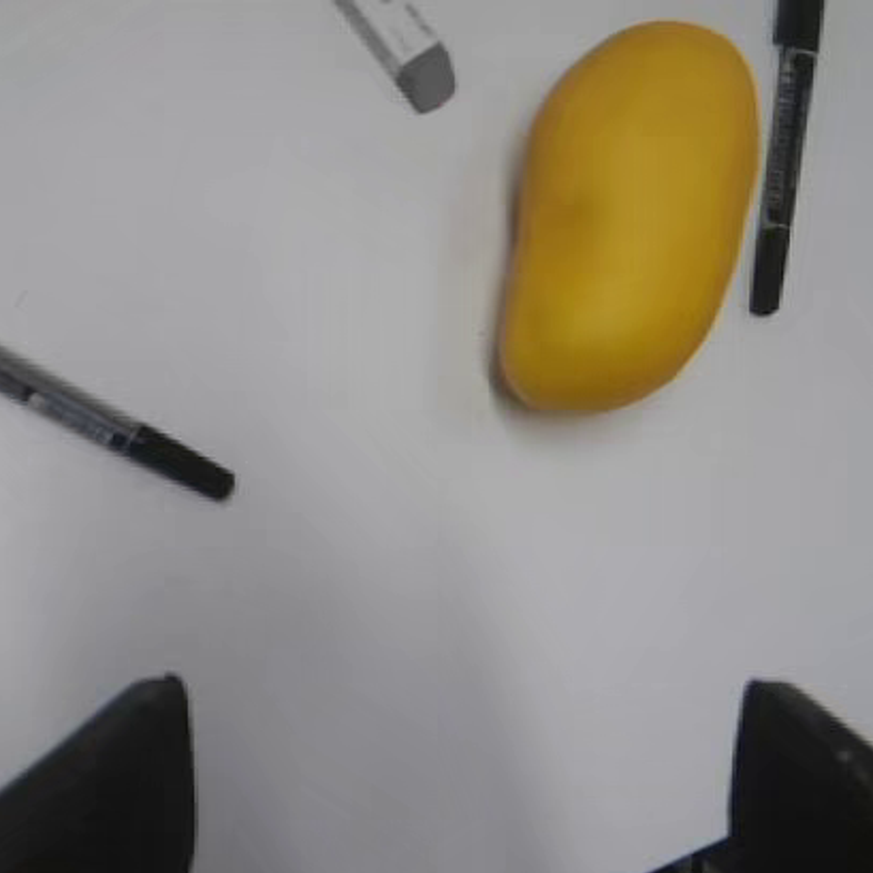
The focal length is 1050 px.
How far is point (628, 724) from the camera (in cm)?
30.2
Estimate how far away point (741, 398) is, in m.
0.330
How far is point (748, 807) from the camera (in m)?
0.114
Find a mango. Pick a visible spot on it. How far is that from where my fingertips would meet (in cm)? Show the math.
Where the fingertips would meet: pixel (458, 751), depth ~ 12.0 cm
Mango: pixel (643, 144), depth ~ 26.9 cm
Forward = object depth - fingertip depth = 26.9 - 12.0 = 14.9 cm
Right of the fingertips ~ 5.0 cm
Down from the fingertips ~ -11.6 cm
Total distance = sqrt(forward**2 + right**2 + down**2) = sqrt(14.9**2 + 5.0**2 + (-11.6)**2) = 19.5 cm
